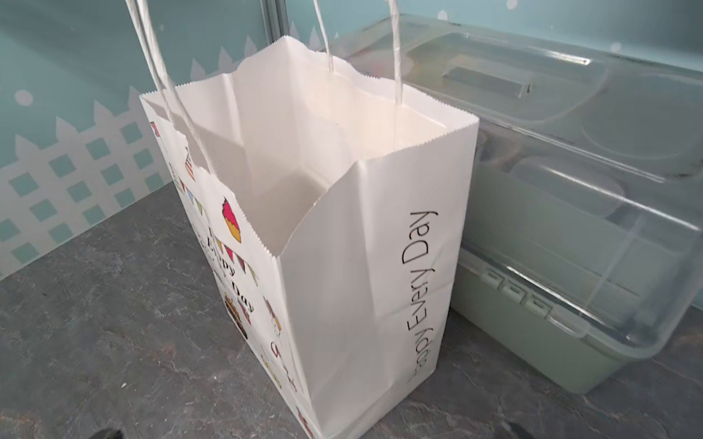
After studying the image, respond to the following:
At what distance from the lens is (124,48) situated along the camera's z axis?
1.874 ft

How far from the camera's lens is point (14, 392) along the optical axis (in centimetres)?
38.0

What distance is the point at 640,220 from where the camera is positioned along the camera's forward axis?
263 millimetres

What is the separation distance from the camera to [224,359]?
0.410 meters

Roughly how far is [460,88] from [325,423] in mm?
301

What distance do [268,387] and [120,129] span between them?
49.4 centimetres

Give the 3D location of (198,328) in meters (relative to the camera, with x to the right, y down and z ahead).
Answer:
(-0.193, 0.128, 0.440)

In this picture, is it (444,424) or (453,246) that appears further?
(444,424)

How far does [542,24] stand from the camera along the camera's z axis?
0.462 metres

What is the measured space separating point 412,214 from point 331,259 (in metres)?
0.063

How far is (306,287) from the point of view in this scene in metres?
0.186

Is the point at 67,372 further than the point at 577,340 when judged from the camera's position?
Yes

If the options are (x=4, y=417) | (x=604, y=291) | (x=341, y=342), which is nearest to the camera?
(x=341, y=342)

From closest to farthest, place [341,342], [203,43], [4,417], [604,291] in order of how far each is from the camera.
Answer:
[341,342] → [604,291] → [4,417] → [203,43]

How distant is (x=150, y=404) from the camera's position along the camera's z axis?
37.3 cm

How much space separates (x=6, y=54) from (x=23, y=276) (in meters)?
0.295

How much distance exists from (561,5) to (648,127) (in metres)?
0.204

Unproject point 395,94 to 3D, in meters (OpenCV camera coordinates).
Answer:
(0.026, -0.076, 0.258)

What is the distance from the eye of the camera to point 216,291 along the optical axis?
48.2 centimetres

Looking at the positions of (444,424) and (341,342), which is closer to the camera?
(341,342)

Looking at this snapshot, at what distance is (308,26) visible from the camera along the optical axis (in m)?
0.709

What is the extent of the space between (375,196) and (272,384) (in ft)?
0.891

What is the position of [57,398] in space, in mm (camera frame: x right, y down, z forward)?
(-337, 192, 376)
